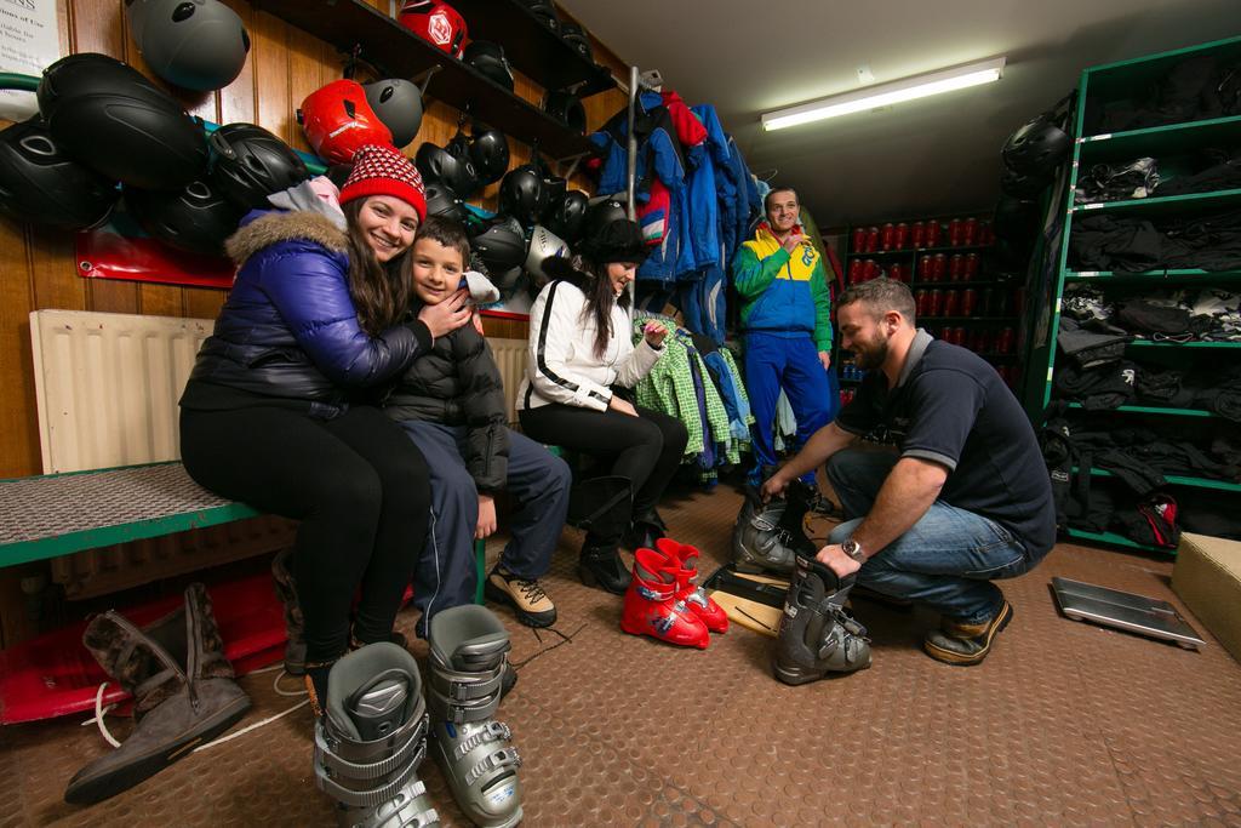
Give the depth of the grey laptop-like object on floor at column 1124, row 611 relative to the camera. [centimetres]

Maybe 156.0 cm.

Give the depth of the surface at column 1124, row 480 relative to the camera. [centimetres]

Maybe 210.8 cm.

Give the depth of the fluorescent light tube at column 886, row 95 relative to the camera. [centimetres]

Maybe 295.2 cm.

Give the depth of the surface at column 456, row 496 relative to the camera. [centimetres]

Maybe 114.7 cm.

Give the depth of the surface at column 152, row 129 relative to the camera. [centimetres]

Maybe 107.0 cm.

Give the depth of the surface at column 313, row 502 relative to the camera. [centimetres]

Maybe 96.3 cm.

